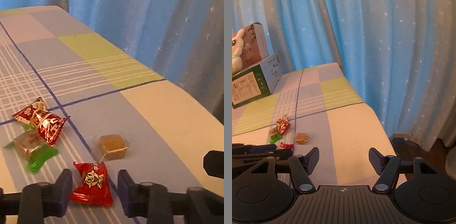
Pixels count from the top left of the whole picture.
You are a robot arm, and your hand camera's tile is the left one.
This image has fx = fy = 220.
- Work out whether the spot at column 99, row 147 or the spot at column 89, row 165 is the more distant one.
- Of the spot at column 99, row 147 and the spot at column 89, row 165, the one farther from the camera is the spot at column 99, row 147.
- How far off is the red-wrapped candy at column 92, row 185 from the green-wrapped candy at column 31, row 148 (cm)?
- Between the green-wrapped candy at column 31, row 148 and the red-wrapped candy at column 92, row 185, the distance is 5.7 cm.
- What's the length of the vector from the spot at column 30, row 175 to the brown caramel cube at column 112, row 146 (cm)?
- Straight-line distance, the spot at column 30, row 175 to the brown caramel cube at column 112, row 146: 7.3 cm.
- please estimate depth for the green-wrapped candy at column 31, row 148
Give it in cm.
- The picture puts the green-wrapped candy at column 31, row 148 at a depth of 16.8 cm.
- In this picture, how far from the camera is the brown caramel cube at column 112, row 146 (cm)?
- The camera depth at the brown caramel cube at column 112, row 146 is 19.2 cm.
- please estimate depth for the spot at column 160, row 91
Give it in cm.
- Relative to the camera, the spot at column 160, row 91 sits at a depth of 29.1 cm.
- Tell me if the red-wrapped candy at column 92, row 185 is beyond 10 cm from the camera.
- Yes.
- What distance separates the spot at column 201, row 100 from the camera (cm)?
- Measured from the camera, the spot at column 201, row 100 is 99.6 cm away.
